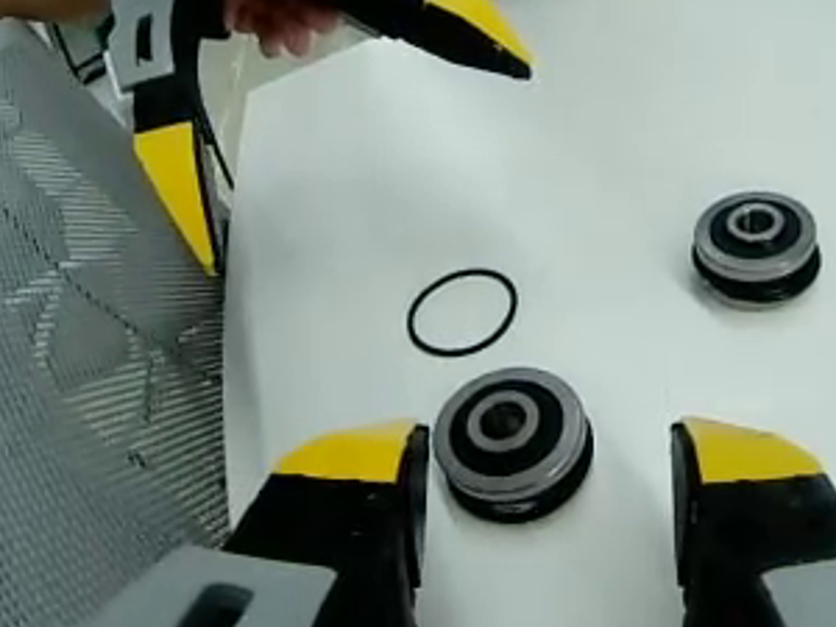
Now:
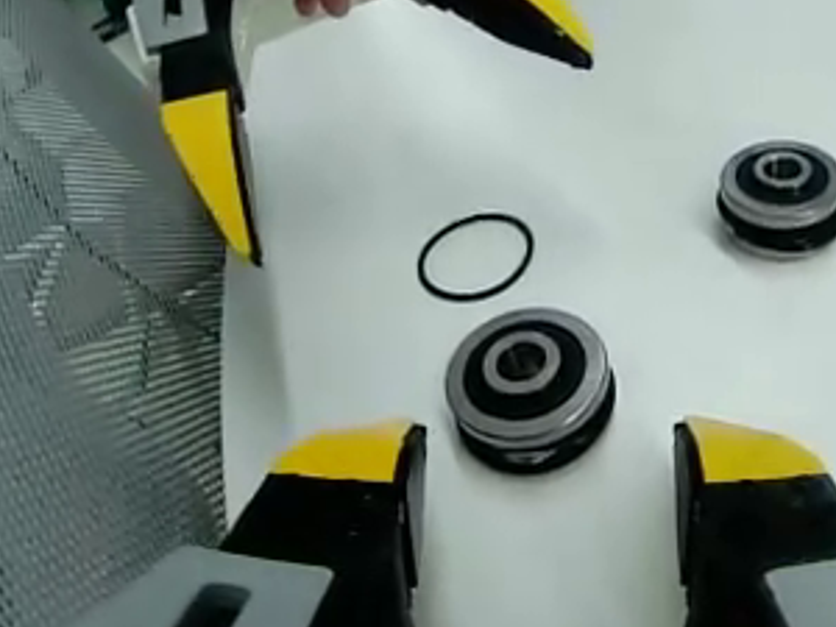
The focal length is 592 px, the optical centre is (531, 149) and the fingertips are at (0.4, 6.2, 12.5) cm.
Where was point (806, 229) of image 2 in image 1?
[781, 280]
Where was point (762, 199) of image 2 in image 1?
[735, 253]
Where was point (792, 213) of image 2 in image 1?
[766, 265]
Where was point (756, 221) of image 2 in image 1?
[731, 275]
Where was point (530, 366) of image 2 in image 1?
[512, 425]
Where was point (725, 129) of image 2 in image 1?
[700, 174]
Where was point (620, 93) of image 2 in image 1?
[593, 133]
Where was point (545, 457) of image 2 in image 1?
[529, 508]
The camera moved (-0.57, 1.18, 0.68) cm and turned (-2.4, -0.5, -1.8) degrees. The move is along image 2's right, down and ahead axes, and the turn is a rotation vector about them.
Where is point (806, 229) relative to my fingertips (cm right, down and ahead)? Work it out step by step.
Match in image 1: (781, 280)
Lens distortion: too large to triangulate
Depth ≈ 16.4 cm
Right of the camera ≈ 8.3 cm
Down from the camera ≈ 2.4 cm
Offset = (right, down, depth) − fingertips = (8.3, 2.4, 16.4) − (0.4, 6.2, 12.5) = (7.9, -3.8, 3.9) cm
Between the fingers? no
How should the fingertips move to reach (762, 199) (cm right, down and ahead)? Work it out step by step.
Match in image 1: (735, 253)
Lens distortion: too large to triangulate
Depth ≈ 17.3 cm
Right of the camera ≈ 7.2 cm
Down from the camera ≈ 1.5 cm
Offset = (right, down, depth) − fingertips = (7.2, 1.5, 17.3) − (0.4, 6.2, 12.5) = (6.8, -4.7, 4.8) cm
Between the fingers? no
